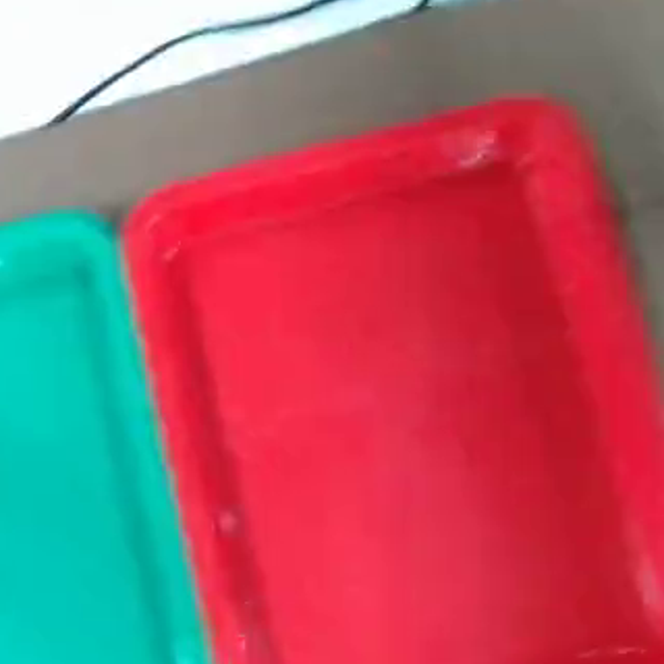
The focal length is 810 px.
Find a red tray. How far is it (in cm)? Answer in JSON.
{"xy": [440, 509], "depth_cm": 45.3}
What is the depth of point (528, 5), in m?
0.49
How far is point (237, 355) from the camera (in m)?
0.47
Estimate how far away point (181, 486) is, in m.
0.44
